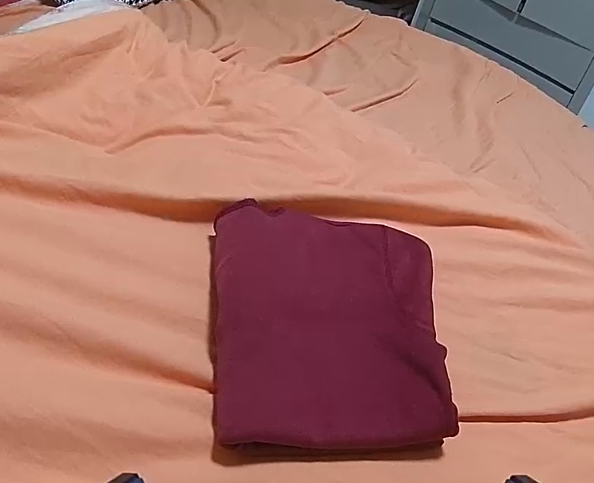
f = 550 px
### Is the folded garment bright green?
No, it is maroon.

### How much larger is the depth of the maroon garment seen at [327, 337] than that of the point at [219, 450]?
7.8 centimetres

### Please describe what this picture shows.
A folded maroon garment lies on a wrinkled orange sheet, with part of a grey piece of furniture with panels visible in the upper right corner.

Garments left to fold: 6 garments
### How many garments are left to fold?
There are 6 garments left to fold.

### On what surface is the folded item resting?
It is resting on a wrinkled orange fabric sheet.

